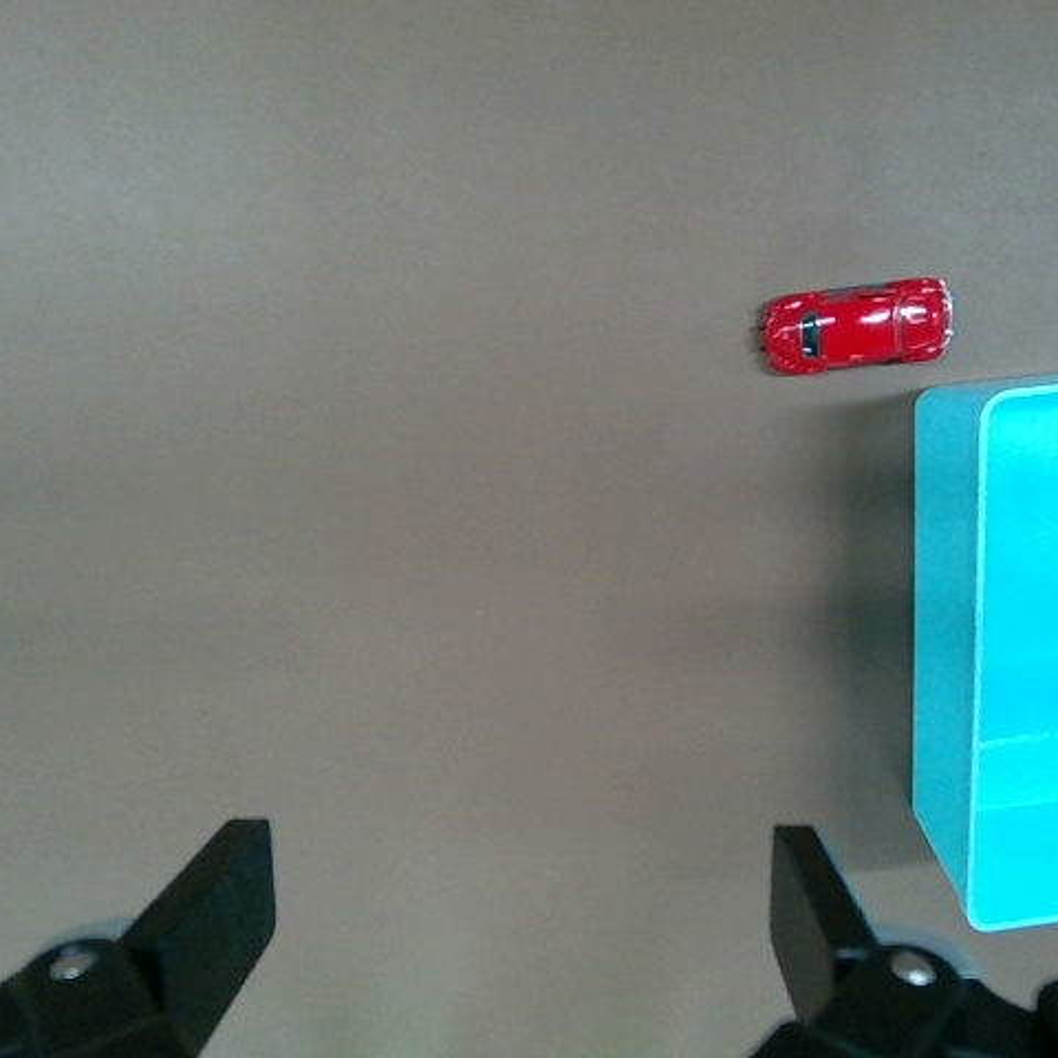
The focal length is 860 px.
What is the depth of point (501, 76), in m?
0.458
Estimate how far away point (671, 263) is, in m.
0.489
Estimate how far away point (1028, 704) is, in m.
0.576
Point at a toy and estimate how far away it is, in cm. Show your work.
Pixel: (858, 325)
Endpoints: (762, 337), (950, 316)
Size in pixels = √((950 − 762)² + (337 − 316)²) = 189 px
Physical size ≈ 10.9 cm
Depth = focal length × physical size / size in pixels = 860 × 10.9 / 189 = 49.6 cm
